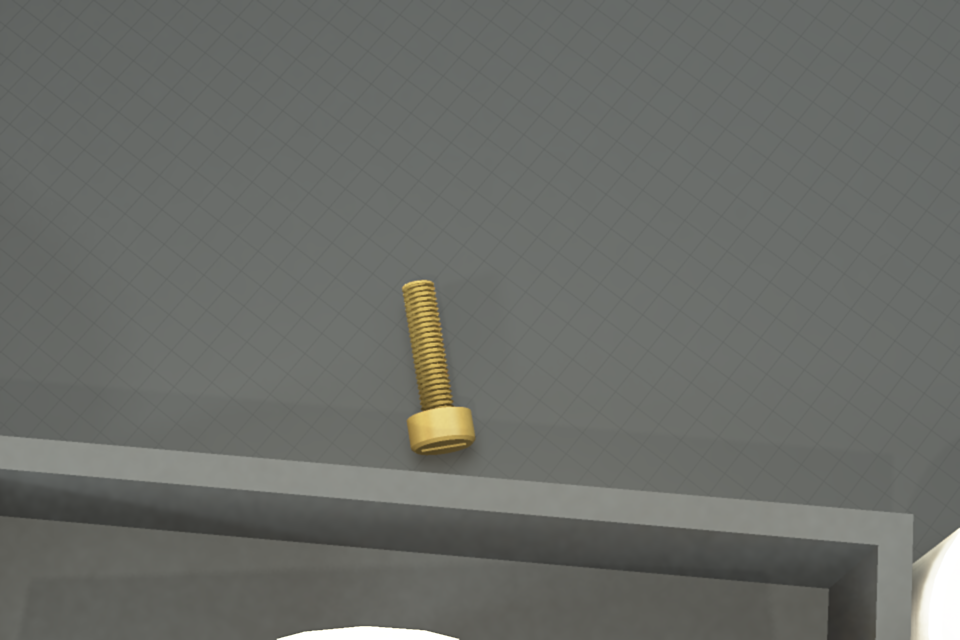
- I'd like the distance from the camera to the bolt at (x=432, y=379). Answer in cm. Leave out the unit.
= 53.1
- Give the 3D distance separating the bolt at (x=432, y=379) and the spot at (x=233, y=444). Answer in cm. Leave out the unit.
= 6.3
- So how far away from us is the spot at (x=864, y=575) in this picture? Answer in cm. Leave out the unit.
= 46.9
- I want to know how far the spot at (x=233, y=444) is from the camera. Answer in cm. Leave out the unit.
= 54.1
